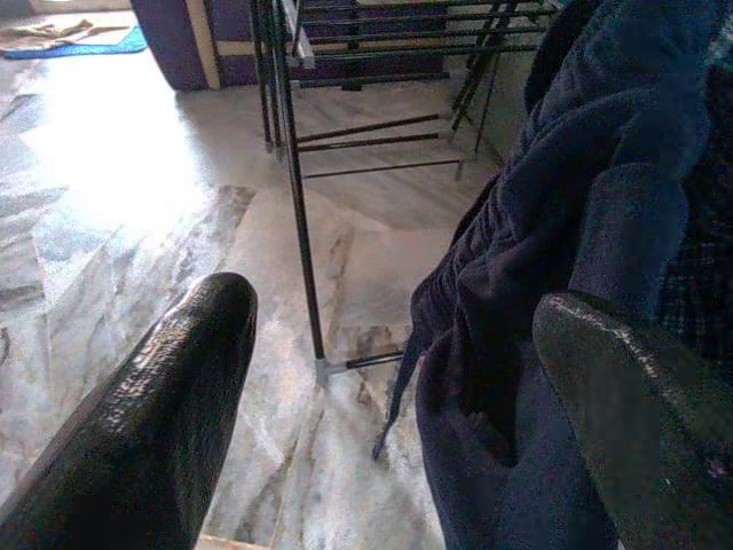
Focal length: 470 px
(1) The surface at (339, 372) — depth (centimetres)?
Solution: 85.1 cm
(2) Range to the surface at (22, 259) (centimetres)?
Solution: 102.6 cm
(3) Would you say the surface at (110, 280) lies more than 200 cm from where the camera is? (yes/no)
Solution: No
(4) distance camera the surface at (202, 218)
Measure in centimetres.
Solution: 113.2 cm
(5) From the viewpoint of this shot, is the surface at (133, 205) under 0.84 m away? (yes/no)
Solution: No
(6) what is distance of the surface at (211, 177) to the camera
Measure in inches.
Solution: 48.9 in
